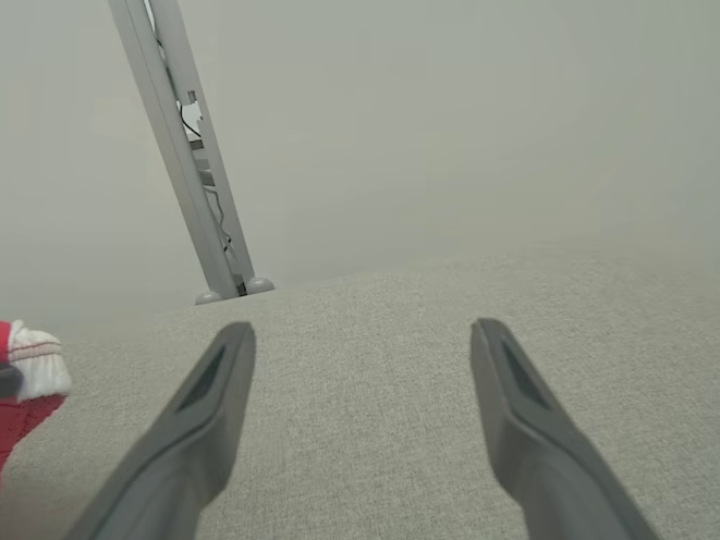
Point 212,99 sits 0.653 m from the camera.
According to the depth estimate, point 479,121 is 0.701 m from the camera.
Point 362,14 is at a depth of 0.625 m.
